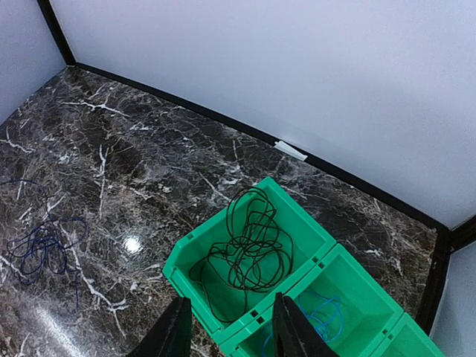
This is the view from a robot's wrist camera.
TCP advance needed to reach the green plastic bin located at [313, 242] (centimeters): 17
sideways alignment to the green plastic bin located at [313, 242] (centimeters; use signs: + is left): -10
